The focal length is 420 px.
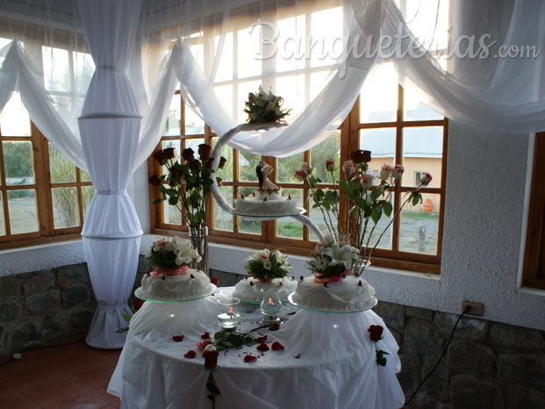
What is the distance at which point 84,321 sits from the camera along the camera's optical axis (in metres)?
3.49

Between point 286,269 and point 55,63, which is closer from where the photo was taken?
point 286,269

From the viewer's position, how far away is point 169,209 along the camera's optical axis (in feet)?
12.1

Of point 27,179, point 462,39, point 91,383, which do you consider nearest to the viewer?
point 462,39

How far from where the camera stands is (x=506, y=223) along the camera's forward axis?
2.03 meters

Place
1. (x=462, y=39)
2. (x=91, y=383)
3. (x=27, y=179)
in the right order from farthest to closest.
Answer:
(x=27, y=179)
(x=91, y=383)
(x=462, y=39)

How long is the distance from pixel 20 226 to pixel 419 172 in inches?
115

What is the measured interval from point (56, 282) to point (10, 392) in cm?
90

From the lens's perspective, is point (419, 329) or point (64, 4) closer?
point (419, 329)

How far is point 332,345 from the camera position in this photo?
62.9 inches

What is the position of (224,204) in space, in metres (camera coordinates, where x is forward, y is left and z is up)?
(2.11, 0.24, 0.00)

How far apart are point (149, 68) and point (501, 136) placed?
242 cm

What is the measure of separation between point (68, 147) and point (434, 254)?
104 inches

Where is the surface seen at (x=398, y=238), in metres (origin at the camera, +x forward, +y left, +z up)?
(2.48, -0.74, -0.20)

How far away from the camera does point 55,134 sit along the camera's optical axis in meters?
3.09

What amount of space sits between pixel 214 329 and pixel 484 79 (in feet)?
5.42

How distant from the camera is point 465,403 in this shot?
2.17 meters

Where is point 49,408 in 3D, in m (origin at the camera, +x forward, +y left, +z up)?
(2.47, 1.31, -1.19)

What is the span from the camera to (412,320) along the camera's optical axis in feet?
7.67

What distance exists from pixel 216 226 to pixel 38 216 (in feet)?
4.60

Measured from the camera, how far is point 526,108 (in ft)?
5.97

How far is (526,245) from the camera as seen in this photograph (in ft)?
6.94

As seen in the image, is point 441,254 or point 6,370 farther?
point 6,370
